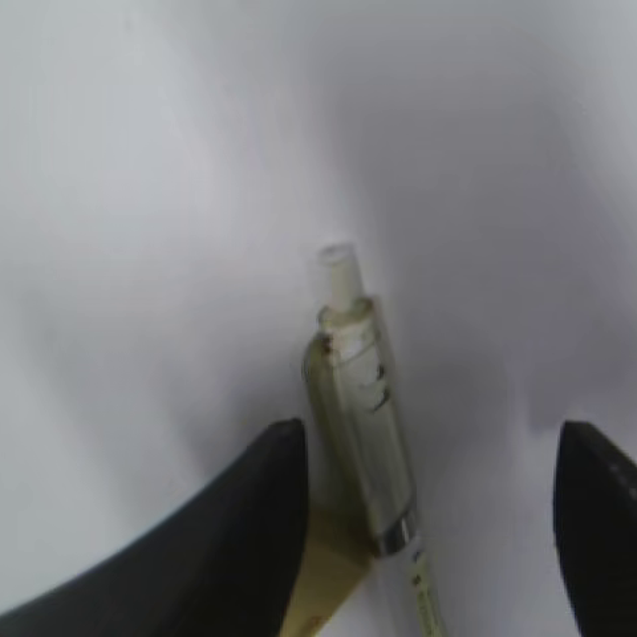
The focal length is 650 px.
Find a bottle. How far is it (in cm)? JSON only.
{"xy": [347, 370], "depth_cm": 12.5}
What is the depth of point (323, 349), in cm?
12.4
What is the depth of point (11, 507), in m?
0.131
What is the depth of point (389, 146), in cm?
11.6
